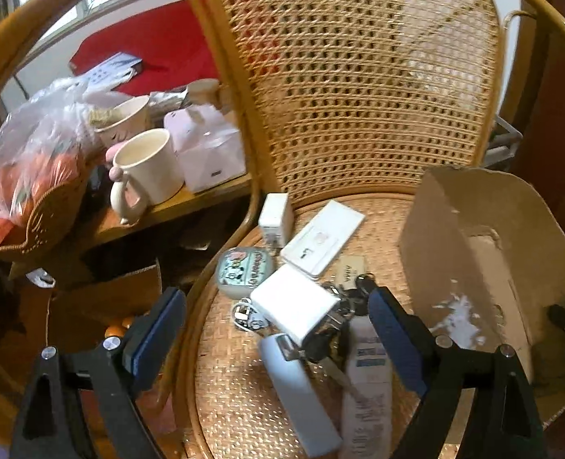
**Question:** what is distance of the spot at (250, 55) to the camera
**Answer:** 21 cm

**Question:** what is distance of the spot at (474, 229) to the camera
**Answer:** 25 cm

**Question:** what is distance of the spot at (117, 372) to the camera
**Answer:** 6 cm

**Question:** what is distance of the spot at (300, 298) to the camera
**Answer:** 22 cm

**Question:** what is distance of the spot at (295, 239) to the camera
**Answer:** 28 cm

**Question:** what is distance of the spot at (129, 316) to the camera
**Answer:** 56 cm

